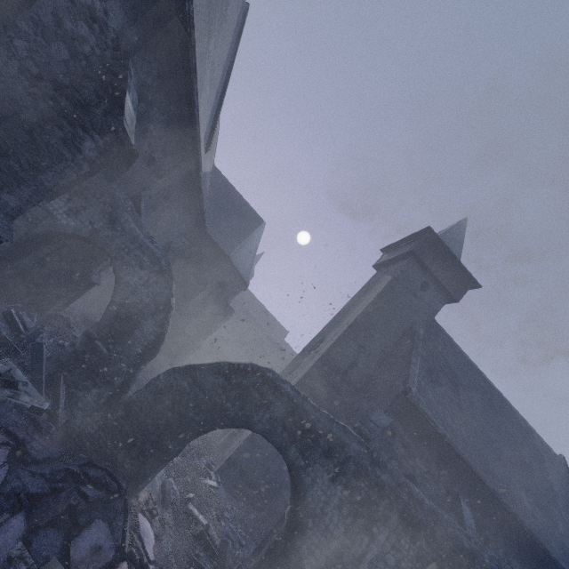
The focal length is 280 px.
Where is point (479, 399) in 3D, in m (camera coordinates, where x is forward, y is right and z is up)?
(14.63, 10.04, -5.92)

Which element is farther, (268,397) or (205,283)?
(205,283)

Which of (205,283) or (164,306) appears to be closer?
(164,306)

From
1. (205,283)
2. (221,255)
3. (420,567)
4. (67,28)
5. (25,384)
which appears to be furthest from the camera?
(221,255)

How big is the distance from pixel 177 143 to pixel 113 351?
20.7 feet

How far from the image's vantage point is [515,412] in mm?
16609

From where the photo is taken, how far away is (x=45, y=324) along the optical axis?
8617mm

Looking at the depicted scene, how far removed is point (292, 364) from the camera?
49.3ft

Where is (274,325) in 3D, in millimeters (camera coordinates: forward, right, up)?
(51438, -1849, -7475)

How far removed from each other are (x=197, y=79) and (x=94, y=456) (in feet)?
28.7

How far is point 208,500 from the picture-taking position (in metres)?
8.35

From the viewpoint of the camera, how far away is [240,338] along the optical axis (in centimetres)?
3434

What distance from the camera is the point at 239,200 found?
22.3m

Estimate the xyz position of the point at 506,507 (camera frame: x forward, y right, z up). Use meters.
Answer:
(10.49, 8.18, -8.21)

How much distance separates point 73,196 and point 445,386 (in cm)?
1581

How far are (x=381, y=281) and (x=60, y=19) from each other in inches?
579

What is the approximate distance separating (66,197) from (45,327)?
155 inches

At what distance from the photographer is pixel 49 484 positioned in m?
4.13

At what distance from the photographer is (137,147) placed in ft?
25.0

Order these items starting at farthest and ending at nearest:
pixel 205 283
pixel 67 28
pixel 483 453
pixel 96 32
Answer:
pixel 205 283 > pixel 483 453 > pixel 96 32 > pixel 67 28

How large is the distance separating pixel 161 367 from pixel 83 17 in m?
14.3

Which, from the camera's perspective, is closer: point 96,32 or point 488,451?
point 96,32

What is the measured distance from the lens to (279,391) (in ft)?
20.5
